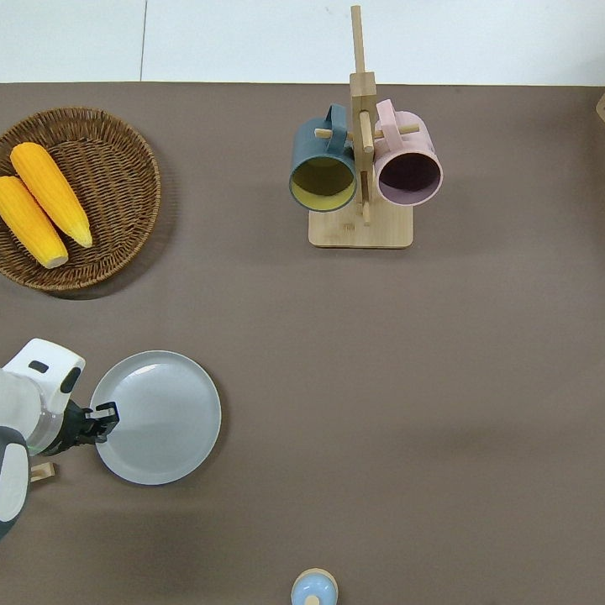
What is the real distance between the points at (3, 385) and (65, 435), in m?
0.142
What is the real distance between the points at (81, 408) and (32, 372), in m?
0.093
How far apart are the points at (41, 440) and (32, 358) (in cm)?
9.1
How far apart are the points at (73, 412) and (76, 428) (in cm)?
2.2
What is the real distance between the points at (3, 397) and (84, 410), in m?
0.175
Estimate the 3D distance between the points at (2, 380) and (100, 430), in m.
0.237
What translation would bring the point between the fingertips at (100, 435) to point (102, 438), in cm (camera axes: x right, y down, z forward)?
0.9, 0.0, -1.5
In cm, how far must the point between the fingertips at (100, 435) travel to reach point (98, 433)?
4.6
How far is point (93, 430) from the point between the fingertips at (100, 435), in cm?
5.3
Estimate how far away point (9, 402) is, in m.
0.558
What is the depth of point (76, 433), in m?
0.693
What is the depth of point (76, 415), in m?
0.696
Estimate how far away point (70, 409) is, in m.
0.684
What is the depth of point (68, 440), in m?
0.684
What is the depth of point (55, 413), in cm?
63.4
